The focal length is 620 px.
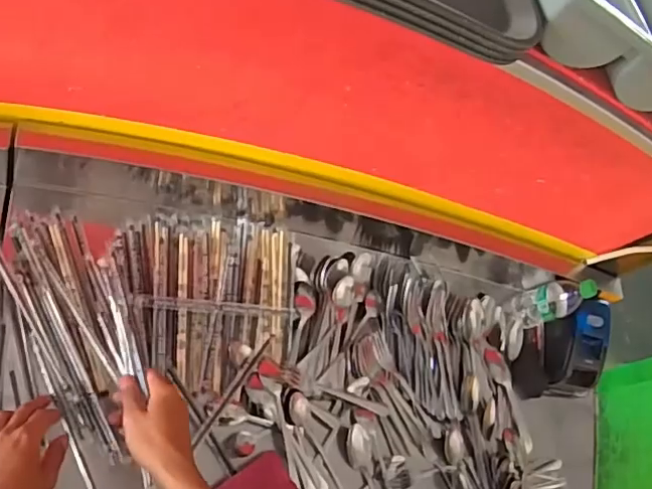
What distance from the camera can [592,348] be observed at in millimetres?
979

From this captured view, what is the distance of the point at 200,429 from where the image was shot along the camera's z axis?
659mm

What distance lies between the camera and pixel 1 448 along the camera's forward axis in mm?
472

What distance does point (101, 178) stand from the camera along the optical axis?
73.2 cm

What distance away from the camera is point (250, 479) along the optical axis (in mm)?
658

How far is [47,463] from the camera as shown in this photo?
0.495 meters
